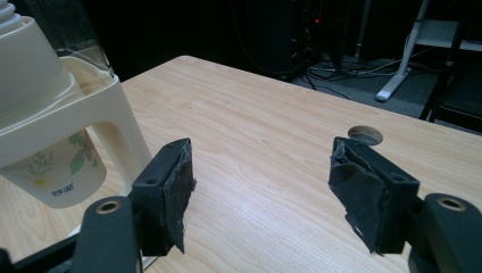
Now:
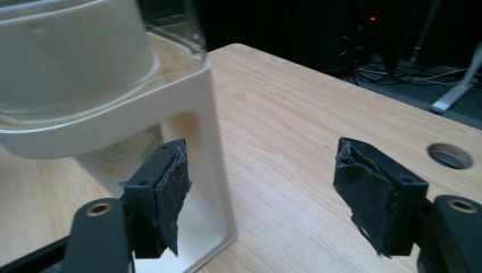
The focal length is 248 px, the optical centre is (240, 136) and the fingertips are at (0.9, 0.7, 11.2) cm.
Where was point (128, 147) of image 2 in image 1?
[53, 158]
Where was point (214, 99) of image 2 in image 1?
[130, 108]
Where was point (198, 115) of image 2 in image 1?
[115, 123]
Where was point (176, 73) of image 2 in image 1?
[92, 87]
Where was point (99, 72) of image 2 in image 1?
[15, 92]
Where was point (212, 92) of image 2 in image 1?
[126, 101]
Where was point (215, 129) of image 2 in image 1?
[137, 135]
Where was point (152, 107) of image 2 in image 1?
[70, 118]
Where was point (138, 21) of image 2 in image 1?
[50, 48]
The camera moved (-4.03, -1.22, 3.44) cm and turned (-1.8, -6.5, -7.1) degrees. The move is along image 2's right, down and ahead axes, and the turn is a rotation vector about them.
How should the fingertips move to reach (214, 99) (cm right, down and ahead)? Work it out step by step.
Same point in image 1: (130, 108)
Lens distortion: small
Corrected for the turn = (130, 108) rotated by (1.8, 6.5, 7.1) degrees = (166, 90)
Disparity in x = 166 − 214 = -48 px
Pixels from centre = 166 − 240 = -74 px
Depth = (focal length × move right − pixels from centre × move ahead) / disparity = (248 × (-4.03) − (-74) × 3.44) / (-48) = (-999.44 − (-254.56)) / (-48) = -744.88 / (-48) = 15.5 cm
Right of the camera = (x − centre x) × depth / focal length = (214 − 240) × 15.5 / 248 = -1.6 cm
Down from the camera = (y − centre y) × depth / focal length = (99 − 136) × 15.5 / 248 = -2.3 cm
From the fingertips = (right, down, depth) − fingertips = (-1.6, -2.3, 15.5) − (0.9, 0.7, 11.2) = (-2.5, -3.0, 4.3) cm
Between the fingers? no
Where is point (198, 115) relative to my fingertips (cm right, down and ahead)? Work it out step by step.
Same point in image 1: (115, 123)
Lens distortion: small
Corrected for the turn = (115, 123) rotated by (1.8, 6.5, 7.1) degrees = (151, 103)
Disparity in x = 151 − 198 = -47 px
Pixels from centre = 151 − 240 = -89 px
Depth = (focal length × move right − pixels from centre × move ahead) / disparity = (248 × (-4.03) − (-89) × 3.44) / (-47) = (-999.44 − (-306.16)) / (-47) = -693.28 / (-47) = 14.8 cm
Right of the camera = (x − centre x) × depth / focal length = (198 − 240) × 14.8 / 248 = -2.5 cm
Down from the camera = (y − centre y) × depth / focal length = (115 − 136) × 14.8 / 248 = -1.3 cm
From the fingertips = (right, down, depth) − fingertips = (-2.5, -1.3, 14.8) − (0.9, 0.7, 11.2) = (-3.4, -2.0, 3.6) cm
Between the fingers? no
